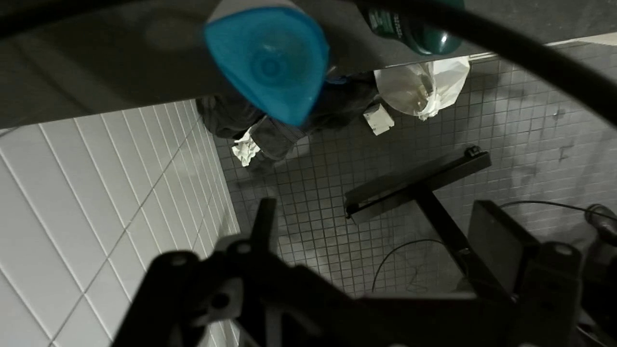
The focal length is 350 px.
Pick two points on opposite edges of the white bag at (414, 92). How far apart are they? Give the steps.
Actual span ≈ 28.8 cm
Edge pixels: (382, 97), (463, 85)
Apparent span = sqrt((463 - 382)^2 + (97 - 85)^2) = 82 px
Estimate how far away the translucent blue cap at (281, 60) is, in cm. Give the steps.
Actual span ≈ 4.1 cm
Edge pixels: (220, 18), (320, 87)
Apparent span = sqrt((320 - 220)^2 + (87 - 18)^2) = 121 px
Distance from the camera = focal length * actual span / apparent span = 350 * 4.1 / 121 = 11.9 cm
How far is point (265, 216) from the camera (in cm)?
13.6
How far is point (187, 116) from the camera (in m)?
1.135
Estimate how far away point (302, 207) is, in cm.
158.1
